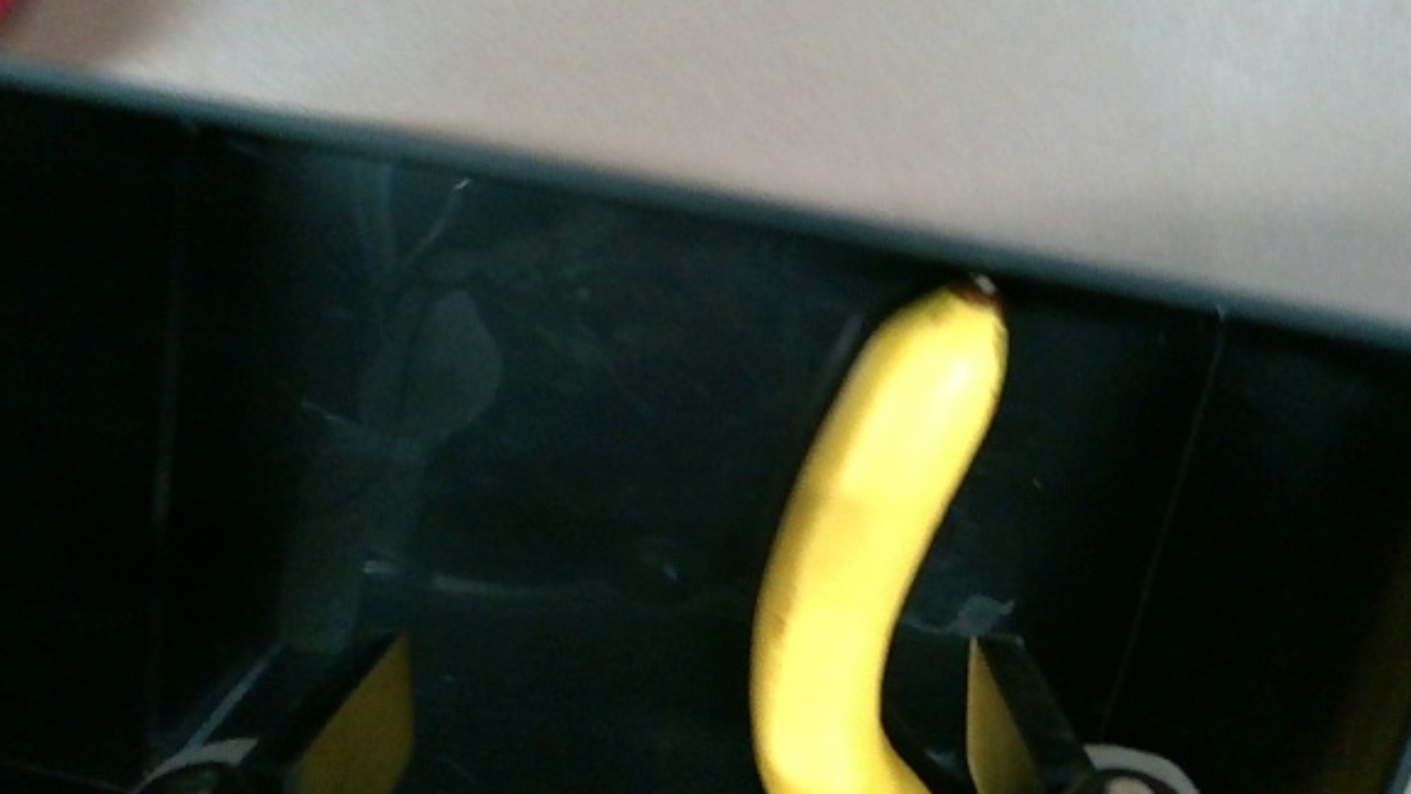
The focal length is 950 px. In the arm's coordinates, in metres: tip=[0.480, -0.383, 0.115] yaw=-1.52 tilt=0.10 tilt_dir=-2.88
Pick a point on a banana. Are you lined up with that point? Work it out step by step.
Banana: pixel (902, 430)
Going straight down, the gripper lands at: (707, 465)
Error right in the image ≈ 0.051 m
Error up in the image ≈ 0.021 m
Image right, in the arm's axes = (cos(yaw), sin(yaw)) = (cos(-1.52), sin(-1.52)) = (0.051, -0.999)
Image up, in the arm's axes = (-sin(yaw), cos(yaw)) = (0.999, 0.051)
Move = error right × image right + error up × image up = 0.051 × (0.051, -0.999) + 0.021 × (0.999, 0.051) = (0.024, -0.050) m
Target = tip + move = (0.480, -0.383) + (0.024, -0.050) = (0.504, -0.433) m
Length of the move = √(0.024² + (-0.050)²) = 0.055 m
Lined up (within 0.02 m)? 0.055 ≥ 0.02, so no
